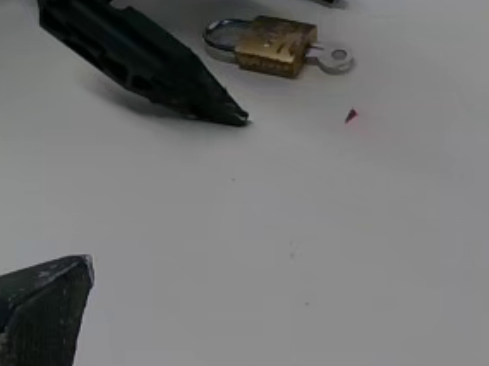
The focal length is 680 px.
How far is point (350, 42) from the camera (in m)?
0.26
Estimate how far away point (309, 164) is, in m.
0.22
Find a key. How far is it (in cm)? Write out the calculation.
Pixel: (265, 45)
Edges: (204, 33), (353, 60)
Apparent size = √((353 − 204)² + (60 − 33)²) = 151 px
Physical size ≈ 5.9 cm
Distance from the camera = focal length × physical size / apparent size = 680 × 5.9 / 151 = 26.6 cm
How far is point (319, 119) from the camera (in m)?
0.23
